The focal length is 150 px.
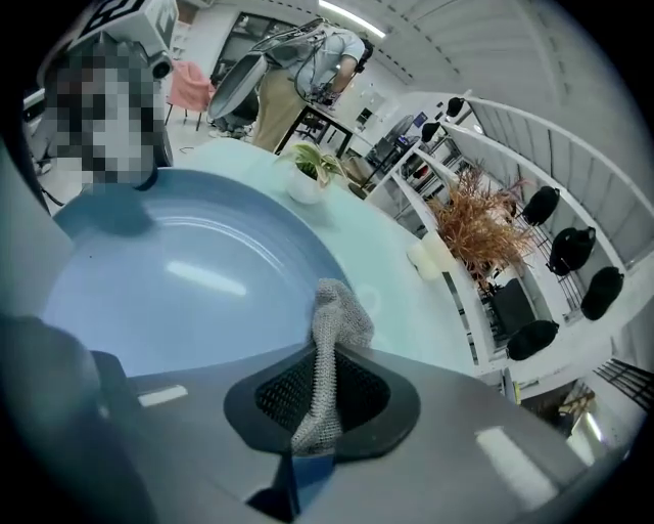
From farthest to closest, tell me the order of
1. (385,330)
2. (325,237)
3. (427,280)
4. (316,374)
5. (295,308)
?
(427,280), (325,237), (385,330), (295,308), (316,374)

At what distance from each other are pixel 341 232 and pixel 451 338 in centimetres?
30.4

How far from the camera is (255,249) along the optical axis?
0.124 meters

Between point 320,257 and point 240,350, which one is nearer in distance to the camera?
point 240,350

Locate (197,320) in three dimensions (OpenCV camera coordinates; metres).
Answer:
(-0.082, 0.036, 0.079)

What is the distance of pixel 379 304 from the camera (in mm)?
182

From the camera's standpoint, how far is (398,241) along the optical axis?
32.6cm

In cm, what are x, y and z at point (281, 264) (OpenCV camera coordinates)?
(-3.7, 0.0, 12.8)

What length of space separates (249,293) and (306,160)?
0.475 feet

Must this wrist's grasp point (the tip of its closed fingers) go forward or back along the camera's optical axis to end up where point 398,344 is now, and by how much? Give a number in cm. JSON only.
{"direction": "forward", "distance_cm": 5.6}

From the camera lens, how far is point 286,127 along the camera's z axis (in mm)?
807

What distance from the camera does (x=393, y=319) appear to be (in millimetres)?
182

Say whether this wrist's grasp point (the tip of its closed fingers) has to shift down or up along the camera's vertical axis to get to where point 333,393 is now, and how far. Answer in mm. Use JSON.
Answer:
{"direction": "down", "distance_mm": 27}

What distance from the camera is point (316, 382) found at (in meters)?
0.081

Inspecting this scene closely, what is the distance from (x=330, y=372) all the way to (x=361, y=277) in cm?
12.4

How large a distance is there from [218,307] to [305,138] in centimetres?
349.9

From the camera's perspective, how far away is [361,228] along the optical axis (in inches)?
10.23

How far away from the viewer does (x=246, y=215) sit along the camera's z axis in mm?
125

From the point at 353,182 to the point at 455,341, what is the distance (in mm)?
2698

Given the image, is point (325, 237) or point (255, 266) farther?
point (325, 237)

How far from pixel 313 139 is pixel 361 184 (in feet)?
4.632

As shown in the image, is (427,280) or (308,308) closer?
(308,308)

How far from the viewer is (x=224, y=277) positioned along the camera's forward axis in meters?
0.103

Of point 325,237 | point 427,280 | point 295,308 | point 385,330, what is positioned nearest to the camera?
point 295,308

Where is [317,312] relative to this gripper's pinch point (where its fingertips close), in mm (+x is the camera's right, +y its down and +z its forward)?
(1, -16, 8)

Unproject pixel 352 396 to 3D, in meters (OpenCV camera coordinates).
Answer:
(0.015, 0.075, 0.071)

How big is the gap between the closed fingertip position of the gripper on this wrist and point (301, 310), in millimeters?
23
